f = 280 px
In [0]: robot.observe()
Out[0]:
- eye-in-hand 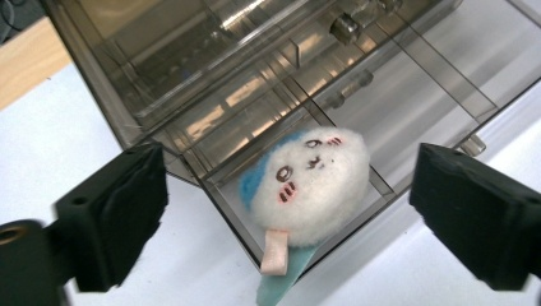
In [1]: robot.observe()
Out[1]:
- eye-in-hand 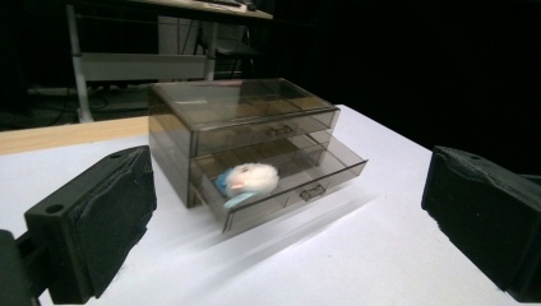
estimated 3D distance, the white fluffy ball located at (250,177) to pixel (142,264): 5 in.
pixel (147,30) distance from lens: 66 in.
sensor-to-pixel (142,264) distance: 10 in.
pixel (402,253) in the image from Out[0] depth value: 7 in.
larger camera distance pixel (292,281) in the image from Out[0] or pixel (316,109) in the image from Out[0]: Pixel (316,109) in the image from Out[0].
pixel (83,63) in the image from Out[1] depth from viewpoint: 53 in.
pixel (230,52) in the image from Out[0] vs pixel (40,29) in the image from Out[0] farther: Pixel (40,29) in the image from Out[0].
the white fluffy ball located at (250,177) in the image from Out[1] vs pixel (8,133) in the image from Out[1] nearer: The white fluffy ball located at (250,177) in the image from Out[1].
